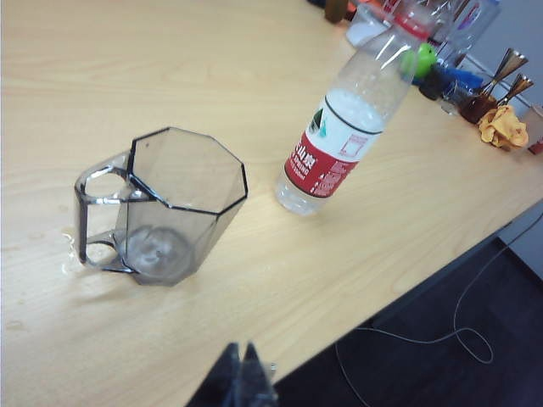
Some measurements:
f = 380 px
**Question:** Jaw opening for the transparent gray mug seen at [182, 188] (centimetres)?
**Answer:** 9.2

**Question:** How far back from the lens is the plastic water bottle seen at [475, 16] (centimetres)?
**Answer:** 100.2

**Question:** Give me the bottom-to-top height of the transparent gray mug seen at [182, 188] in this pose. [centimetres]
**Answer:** 10.7

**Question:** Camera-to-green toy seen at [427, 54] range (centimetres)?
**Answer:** 93.1

